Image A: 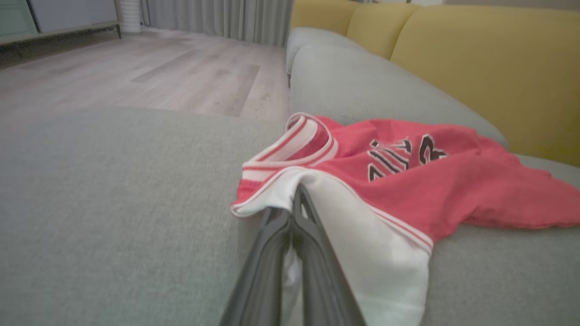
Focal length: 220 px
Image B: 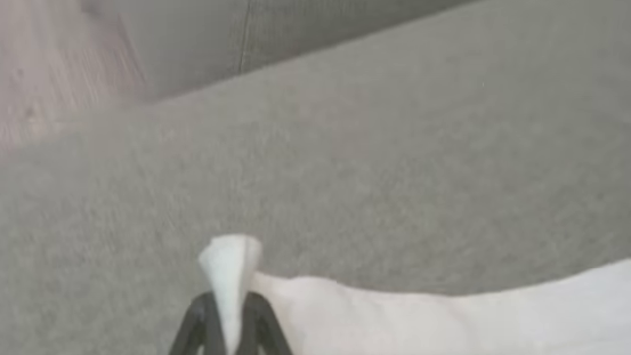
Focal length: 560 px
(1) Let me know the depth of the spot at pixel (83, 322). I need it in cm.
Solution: Around 13 cm
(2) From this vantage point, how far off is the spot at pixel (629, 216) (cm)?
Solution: Around 16 cm
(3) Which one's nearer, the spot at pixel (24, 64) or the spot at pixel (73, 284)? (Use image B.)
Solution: The spot at pixel (73, 284)
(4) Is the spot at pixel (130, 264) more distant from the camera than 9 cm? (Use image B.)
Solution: Yep
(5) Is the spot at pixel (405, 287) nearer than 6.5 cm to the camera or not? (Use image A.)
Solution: Nope
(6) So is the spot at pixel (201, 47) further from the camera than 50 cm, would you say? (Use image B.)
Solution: Nope
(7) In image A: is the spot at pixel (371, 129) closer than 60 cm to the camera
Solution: Yep
